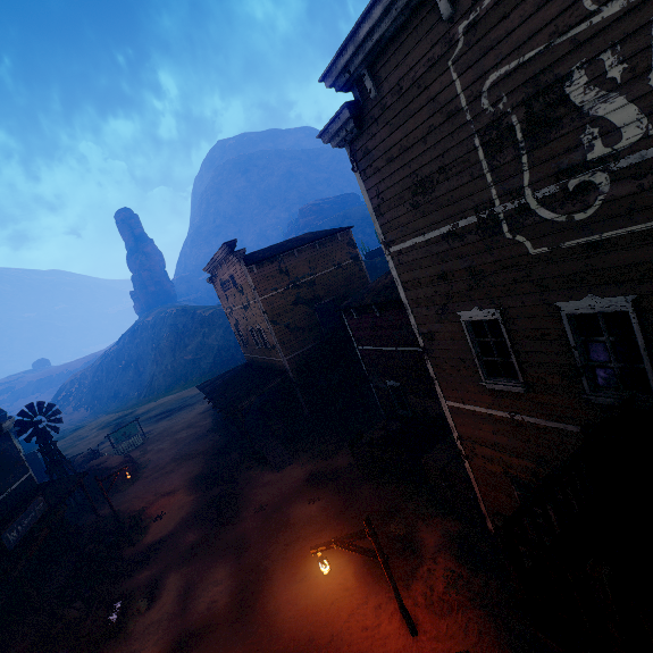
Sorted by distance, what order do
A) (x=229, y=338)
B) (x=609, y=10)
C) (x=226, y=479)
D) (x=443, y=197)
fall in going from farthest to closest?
(x=229, y=338) → (x=226, y=479) → (x=443, y=197) → (x=609, y=10)

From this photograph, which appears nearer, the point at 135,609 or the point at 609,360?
the point at 609,360

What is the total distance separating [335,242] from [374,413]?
11.4m

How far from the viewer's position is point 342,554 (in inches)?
497

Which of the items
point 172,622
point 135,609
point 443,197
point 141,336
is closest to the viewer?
point 443,197

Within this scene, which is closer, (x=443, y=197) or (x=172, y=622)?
(x=443, y=197)

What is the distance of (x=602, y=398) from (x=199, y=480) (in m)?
22.6

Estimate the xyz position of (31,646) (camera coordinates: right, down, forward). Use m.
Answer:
(-10.51, 11.36, 12.89)

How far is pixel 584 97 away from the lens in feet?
14.5

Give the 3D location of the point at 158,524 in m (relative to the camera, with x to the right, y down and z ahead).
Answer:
(-9.04, 10.57, 19.47)

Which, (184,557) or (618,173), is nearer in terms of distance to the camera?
(618,173)

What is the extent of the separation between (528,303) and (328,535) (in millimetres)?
11618

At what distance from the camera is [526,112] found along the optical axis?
5.01 metres

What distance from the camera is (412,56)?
6007mm

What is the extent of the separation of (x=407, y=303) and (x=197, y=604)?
12.9 meters

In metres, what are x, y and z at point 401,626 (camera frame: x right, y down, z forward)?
(1.92, 7.74, 9.61)

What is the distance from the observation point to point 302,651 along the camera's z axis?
9954 mm

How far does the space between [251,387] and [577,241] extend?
2048cm

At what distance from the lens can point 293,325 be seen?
2275 cm

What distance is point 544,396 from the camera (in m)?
6.71

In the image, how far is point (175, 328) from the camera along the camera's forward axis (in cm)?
7079

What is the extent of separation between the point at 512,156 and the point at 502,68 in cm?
116

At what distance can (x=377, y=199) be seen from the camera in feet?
26.7
